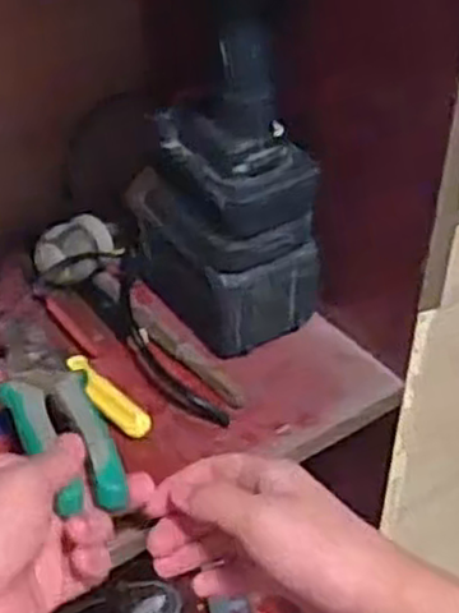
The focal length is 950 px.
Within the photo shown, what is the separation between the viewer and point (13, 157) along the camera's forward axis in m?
0.693

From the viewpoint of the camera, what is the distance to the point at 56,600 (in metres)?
0.429

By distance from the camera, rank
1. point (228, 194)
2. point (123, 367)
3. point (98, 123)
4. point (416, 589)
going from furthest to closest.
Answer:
point (98, 123), point (123, 367), point (228, 194), point (416, 589)

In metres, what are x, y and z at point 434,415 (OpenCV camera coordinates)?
(0.372, 0.200, 1.746)

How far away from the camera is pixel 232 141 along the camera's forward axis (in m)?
0.534

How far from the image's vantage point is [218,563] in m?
0.479

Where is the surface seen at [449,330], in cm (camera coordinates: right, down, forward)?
(37.6, 4.2, 165.5)

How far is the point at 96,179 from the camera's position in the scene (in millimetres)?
710

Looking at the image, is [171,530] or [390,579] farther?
[171,530]

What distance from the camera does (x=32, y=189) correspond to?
0.703 meters

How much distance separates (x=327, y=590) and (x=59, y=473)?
133 millimetres

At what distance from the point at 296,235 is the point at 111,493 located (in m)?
0.211

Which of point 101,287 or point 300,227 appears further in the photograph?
point 101,287

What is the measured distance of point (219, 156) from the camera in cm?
53.9

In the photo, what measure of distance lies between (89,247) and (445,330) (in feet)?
3.695

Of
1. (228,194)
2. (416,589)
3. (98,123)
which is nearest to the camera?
(416,589)

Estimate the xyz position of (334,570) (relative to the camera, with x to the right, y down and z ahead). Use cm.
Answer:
(4.4, 11.1, 39.7)

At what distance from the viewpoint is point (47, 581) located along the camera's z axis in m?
0.428

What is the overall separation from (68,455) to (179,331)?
17.4cm

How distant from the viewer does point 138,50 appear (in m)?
0.687

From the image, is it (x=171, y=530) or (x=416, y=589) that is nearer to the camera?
(x=416, y=589)

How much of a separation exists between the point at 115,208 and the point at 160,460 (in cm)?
24.2

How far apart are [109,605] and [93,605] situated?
0.048ft
